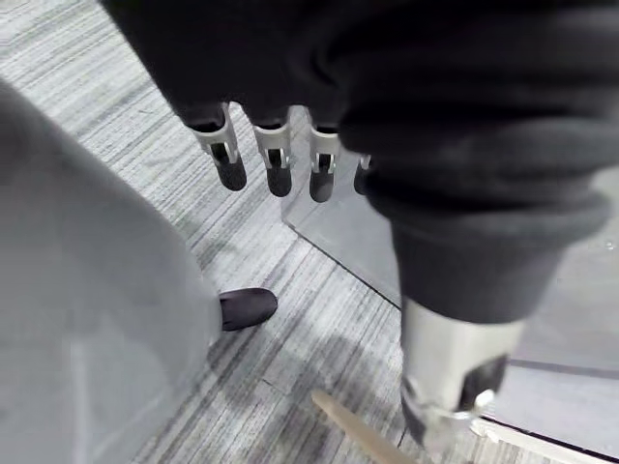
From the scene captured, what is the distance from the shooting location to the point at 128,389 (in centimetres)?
14.4

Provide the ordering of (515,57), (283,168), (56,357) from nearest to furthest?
1. (515,57)
2. (56,357)
3. (283,168)

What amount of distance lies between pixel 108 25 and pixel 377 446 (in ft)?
2.753

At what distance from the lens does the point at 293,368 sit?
0.531 metres

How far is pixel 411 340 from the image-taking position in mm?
65

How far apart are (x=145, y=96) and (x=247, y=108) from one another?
0.606 m

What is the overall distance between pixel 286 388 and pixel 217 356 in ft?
0.447

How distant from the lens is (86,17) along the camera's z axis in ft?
1.779

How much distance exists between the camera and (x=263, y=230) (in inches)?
22.39

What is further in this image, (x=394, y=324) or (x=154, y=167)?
(x=394, y=324)

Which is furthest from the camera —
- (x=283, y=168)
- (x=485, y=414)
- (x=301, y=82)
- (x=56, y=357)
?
(x=485, y=414)

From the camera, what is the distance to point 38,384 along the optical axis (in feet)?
0.335

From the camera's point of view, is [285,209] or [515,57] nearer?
[515,57]

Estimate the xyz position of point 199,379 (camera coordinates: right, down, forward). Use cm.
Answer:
(-19.2, 22.6, 47.7)

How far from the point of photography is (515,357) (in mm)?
569

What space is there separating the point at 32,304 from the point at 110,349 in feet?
0.140

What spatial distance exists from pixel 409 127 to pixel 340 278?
22.28 inches

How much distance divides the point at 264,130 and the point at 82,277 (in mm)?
96

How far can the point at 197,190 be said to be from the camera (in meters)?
0.542

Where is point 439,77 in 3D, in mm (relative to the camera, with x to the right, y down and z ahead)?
(17, -23, 40)

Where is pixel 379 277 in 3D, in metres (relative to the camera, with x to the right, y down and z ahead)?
(0.122, 0.071, 0.565)

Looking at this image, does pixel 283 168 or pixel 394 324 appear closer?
pixel 283 168

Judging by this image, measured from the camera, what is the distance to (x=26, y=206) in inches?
3.91
